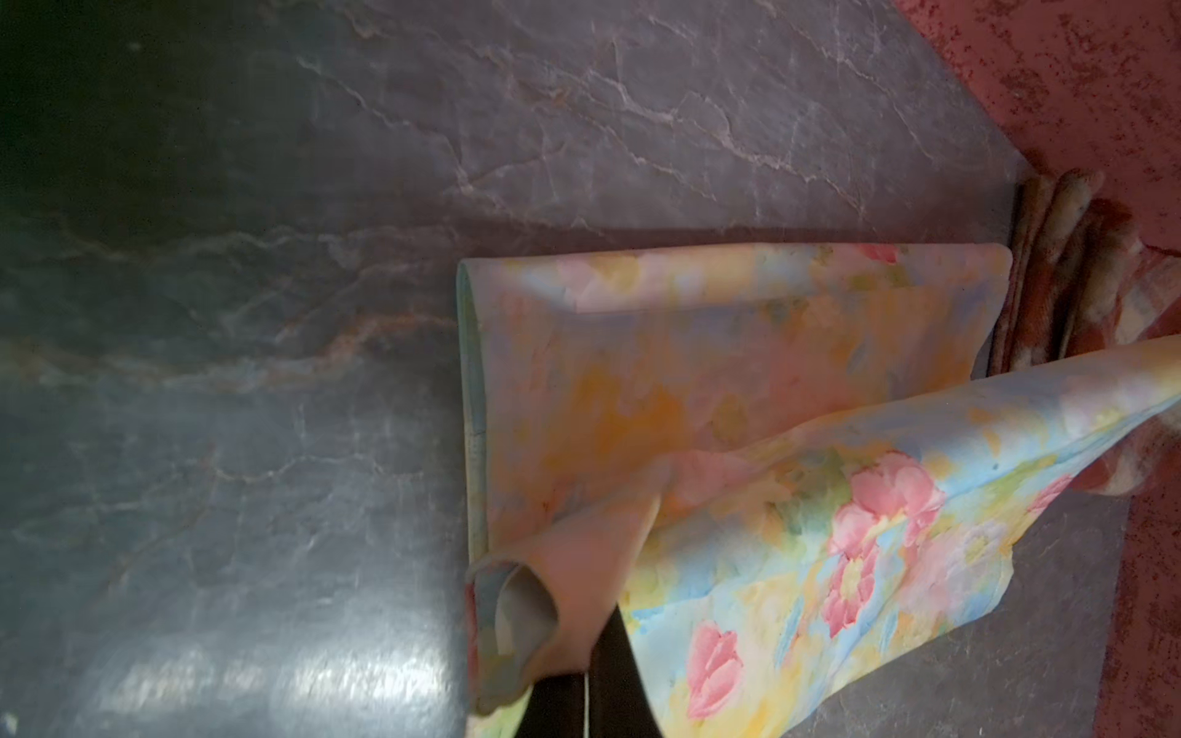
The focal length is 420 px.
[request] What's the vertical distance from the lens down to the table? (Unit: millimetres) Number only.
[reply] 161
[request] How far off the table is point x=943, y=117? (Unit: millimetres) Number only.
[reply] 0
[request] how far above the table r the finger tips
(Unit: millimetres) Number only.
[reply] 78
